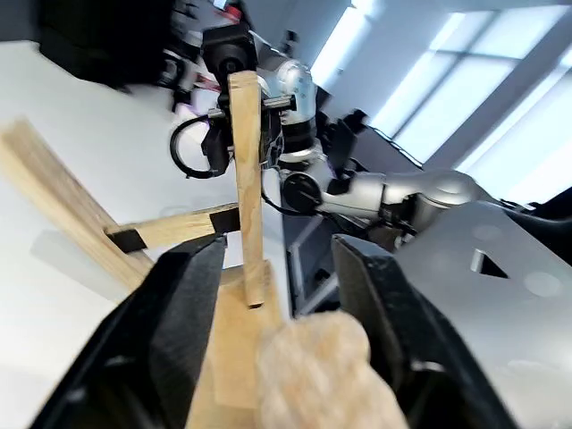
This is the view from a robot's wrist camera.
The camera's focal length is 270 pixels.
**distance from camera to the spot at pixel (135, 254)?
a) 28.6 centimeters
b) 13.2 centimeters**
a)

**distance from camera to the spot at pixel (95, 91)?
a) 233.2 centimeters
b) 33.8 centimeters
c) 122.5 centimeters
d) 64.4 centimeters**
d)

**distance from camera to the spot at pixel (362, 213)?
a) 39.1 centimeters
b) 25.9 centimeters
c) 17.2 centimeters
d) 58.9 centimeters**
a)

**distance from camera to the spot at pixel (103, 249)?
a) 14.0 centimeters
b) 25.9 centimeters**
b)

